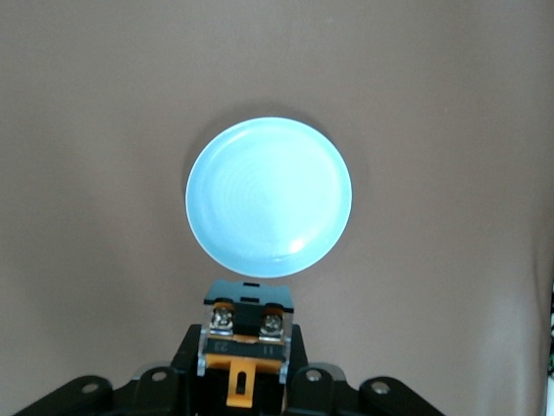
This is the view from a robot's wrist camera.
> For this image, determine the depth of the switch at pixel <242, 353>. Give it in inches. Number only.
4.4
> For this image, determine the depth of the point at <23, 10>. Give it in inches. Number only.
14.1
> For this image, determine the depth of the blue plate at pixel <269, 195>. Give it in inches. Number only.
17.1
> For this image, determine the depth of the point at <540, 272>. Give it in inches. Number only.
20.3
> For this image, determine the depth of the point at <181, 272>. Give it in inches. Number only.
18.0
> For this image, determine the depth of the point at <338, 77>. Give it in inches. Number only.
16.1
